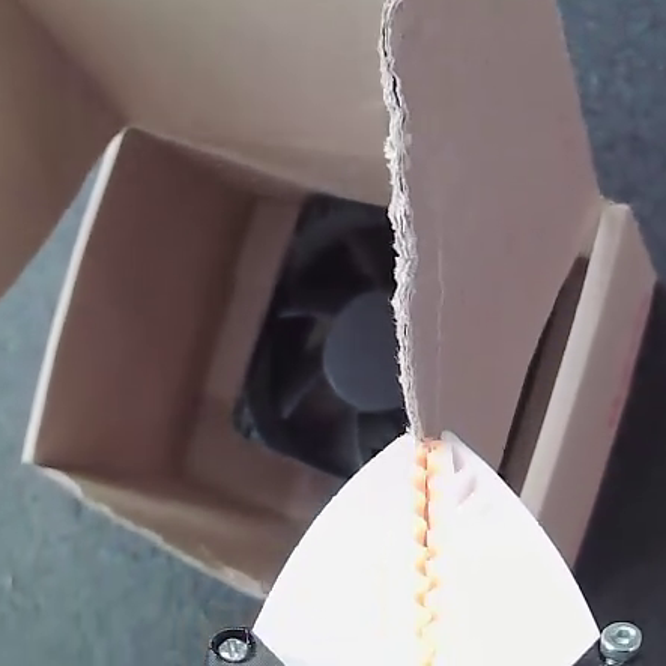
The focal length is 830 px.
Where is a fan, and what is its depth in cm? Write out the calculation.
Location: (322, 399)
Edges: (305, 460), (386, 220)
Span in the image = sqrt((386 - 305)**2 + (460 - 220)**2) = 253 px
Physical span ~ 8.8 cm
Depth = focal length * physical span / span in the image = 830 * 8.8 / 253 = 28.9 cm
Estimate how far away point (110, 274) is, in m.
0.272
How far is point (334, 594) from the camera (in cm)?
11.2
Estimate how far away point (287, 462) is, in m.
0.312
